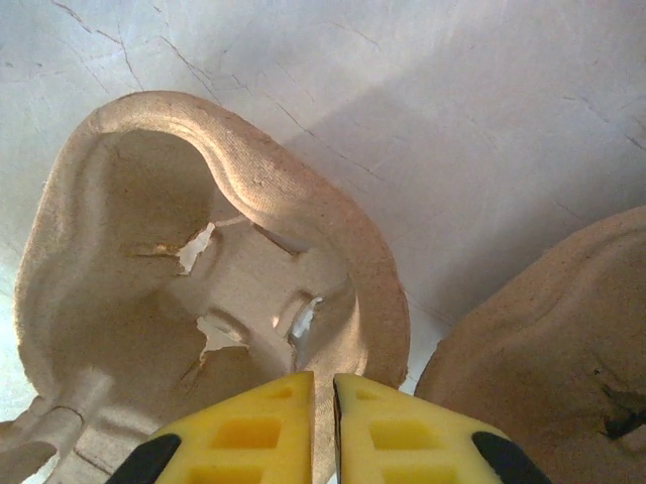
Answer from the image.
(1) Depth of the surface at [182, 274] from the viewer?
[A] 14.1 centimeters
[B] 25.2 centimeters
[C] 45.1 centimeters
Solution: A
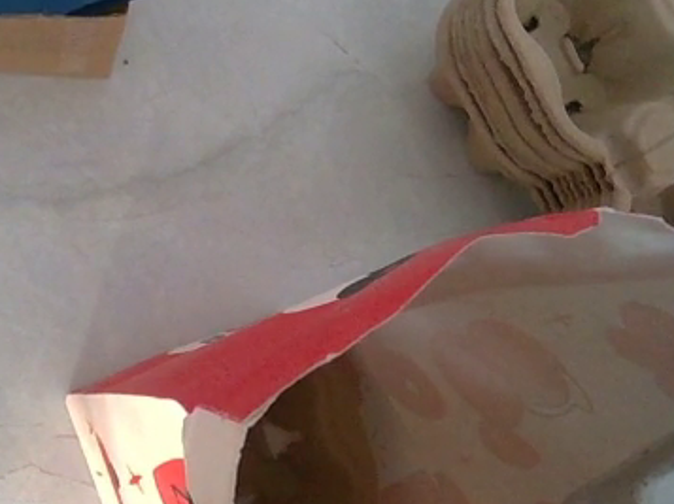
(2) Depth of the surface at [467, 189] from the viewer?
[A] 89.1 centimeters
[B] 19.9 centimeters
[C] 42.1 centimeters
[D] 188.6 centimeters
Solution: C
